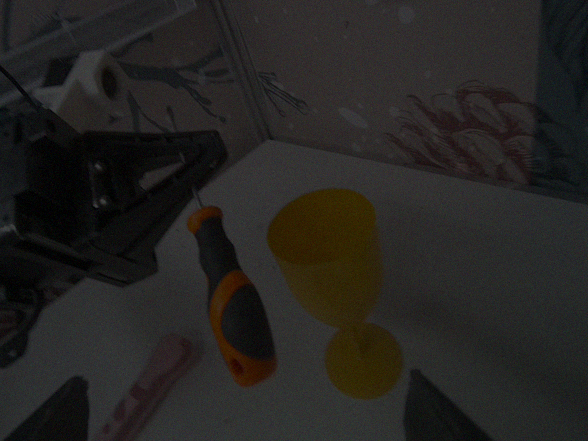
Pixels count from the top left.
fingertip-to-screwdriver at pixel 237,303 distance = 0.057 m.
